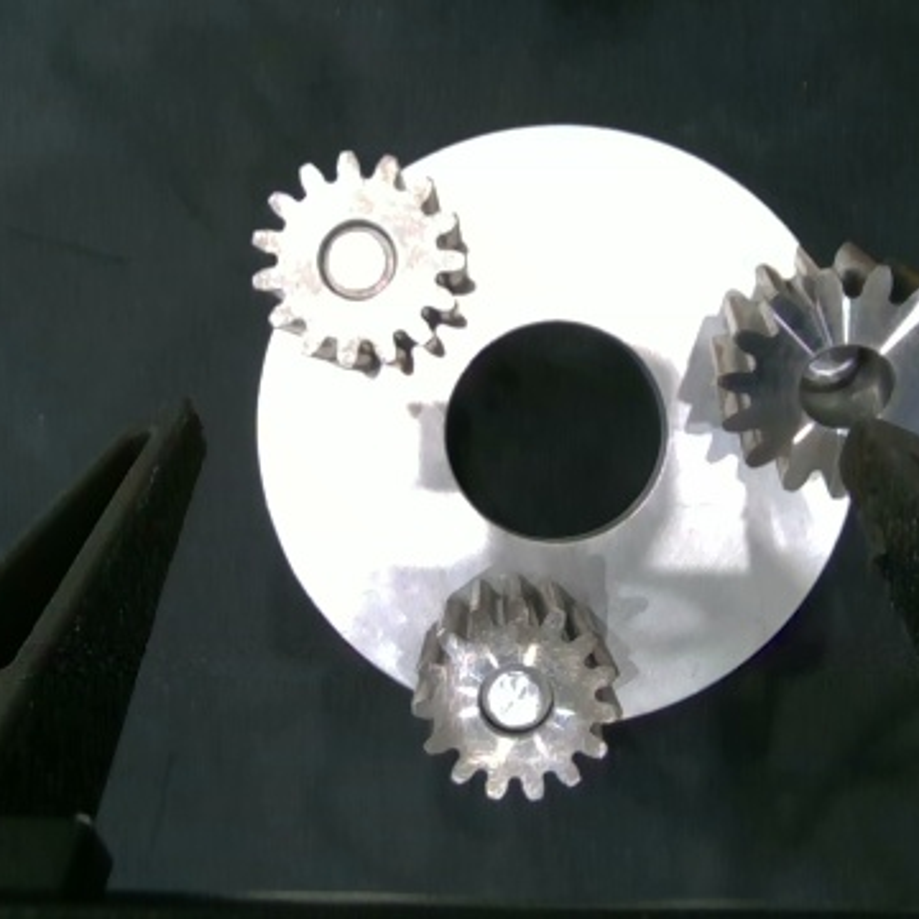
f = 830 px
Input: For my lab report, what is the width of the larger long-toothed silver gear at column 514, row 690? No need to be exact. Reply in plain English.
Output: Side to side, the width of the larger long-toothed silver gear at column 514, row 690 is about 4 cm.
Input: What's the distance from my viewpoint to the round silver disc at column 616, row 233? No need to be exact. Reply in plain English.
Output: From the viewpoint of this photo, the round silver disc at column 616, row 233 is 19 cm away.
